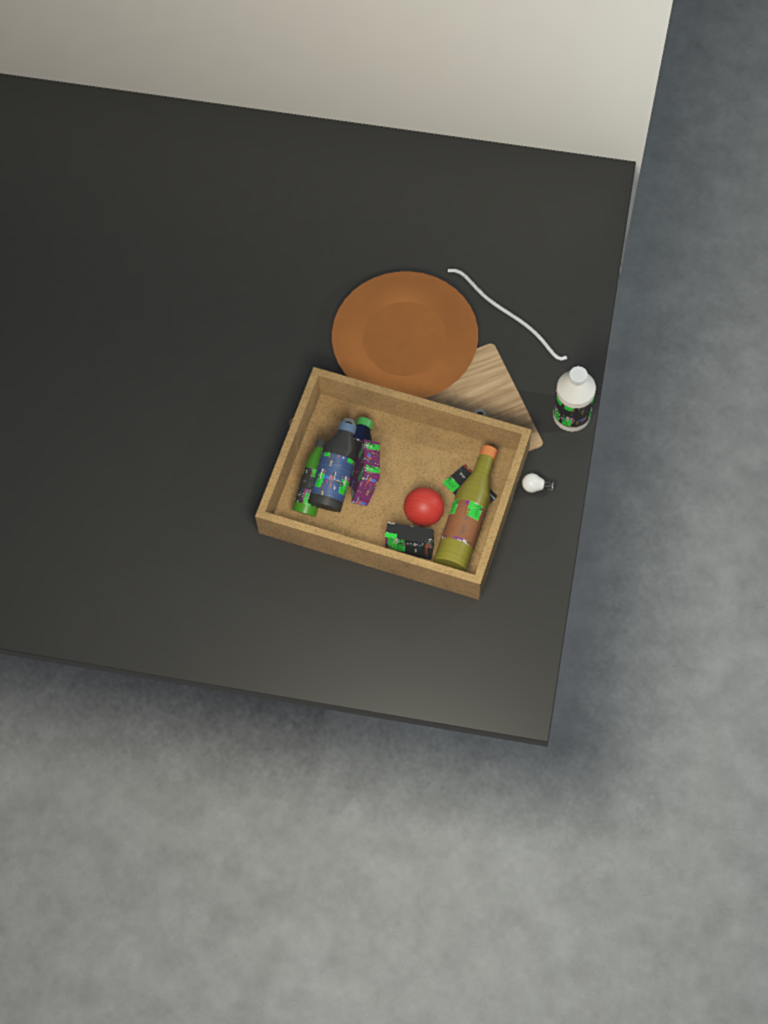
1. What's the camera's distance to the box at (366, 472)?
2.96 m
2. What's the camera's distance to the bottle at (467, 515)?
3.01 m
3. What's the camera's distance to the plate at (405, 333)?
3.22 m
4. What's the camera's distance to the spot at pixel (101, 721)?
3.74 m
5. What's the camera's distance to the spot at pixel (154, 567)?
3.06 m
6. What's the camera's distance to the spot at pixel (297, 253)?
3.30 m
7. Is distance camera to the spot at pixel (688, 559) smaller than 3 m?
no
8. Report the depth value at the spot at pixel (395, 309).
3.24 m
